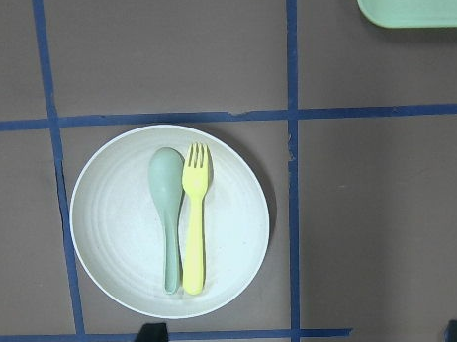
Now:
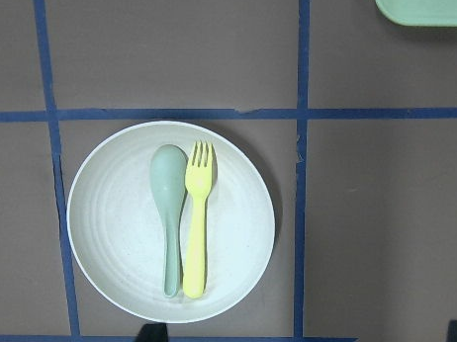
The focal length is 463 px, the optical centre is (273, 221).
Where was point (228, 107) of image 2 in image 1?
[221, 110]
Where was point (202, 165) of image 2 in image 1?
[198, 166]
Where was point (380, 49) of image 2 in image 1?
[365, 51]
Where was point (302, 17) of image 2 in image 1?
[289, 22]
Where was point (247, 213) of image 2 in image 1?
[243, 211]
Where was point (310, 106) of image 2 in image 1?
[300, 106]
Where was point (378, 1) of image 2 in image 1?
[361, 5]
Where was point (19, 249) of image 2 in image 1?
[24, 252]
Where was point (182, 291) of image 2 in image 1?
[182, 287]
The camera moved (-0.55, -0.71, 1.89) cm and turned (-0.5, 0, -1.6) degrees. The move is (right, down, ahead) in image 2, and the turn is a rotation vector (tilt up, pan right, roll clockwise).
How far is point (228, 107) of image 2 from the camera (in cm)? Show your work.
Same point in image 1: (221, 110)
Lens distortion: small
Without the rotation = (221, 110) rotated by (0.5, 0, 1.6) degrees = (224, 104)
Shift in x = 224 − 228 = -4 px, too small to triangulate
Estimated depth ≈ 44.0 cm
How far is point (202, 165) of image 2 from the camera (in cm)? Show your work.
Same point in image 1: (198, 166)
Lens distortion: small
Without the rotation = (198, 166) rotated by (0.5, 0, 1.6) degrees = (200, 160)
Shift in y = 160 − 165 = -5 px, too small to triangulate
Estimated depth ≈ 43.5 cm
